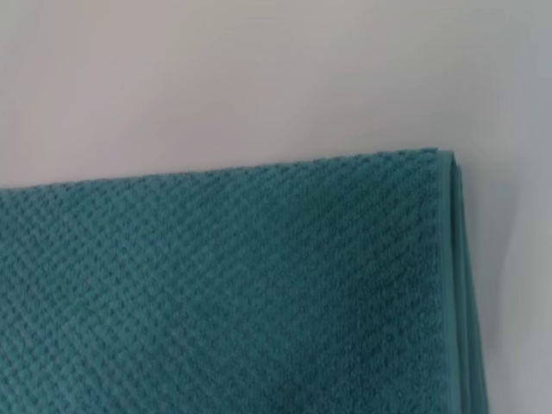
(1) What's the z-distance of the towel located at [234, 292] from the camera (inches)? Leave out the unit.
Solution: 10.4
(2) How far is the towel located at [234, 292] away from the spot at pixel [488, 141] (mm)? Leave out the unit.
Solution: 146
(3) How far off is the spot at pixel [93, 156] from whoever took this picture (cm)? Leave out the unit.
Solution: 29.5
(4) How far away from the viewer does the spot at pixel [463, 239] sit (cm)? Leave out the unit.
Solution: 25.6
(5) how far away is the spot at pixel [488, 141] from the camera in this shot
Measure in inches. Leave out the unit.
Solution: 10.5
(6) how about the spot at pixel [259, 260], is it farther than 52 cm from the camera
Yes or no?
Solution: No
